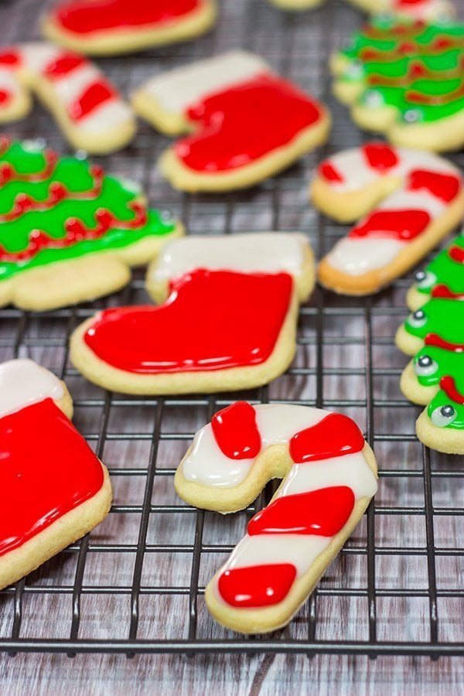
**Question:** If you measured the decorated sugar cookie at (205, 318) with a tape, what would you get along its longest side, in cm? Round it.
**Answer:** 8cm

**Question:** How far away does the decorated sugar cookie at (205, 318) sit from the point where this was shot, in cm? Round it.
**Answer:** 50cm

